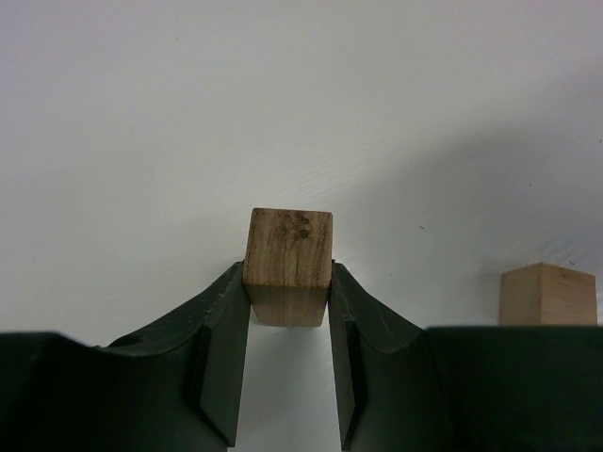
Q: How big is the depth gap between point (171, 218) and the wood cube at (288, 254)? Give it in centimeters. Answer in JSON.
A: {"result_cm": 6}
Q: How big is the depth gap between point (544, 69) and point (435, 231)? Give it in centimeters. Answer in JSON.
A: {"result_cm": 5}
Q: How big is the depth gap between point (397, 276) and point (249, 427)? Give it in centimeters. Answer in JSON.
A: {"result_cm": 3}
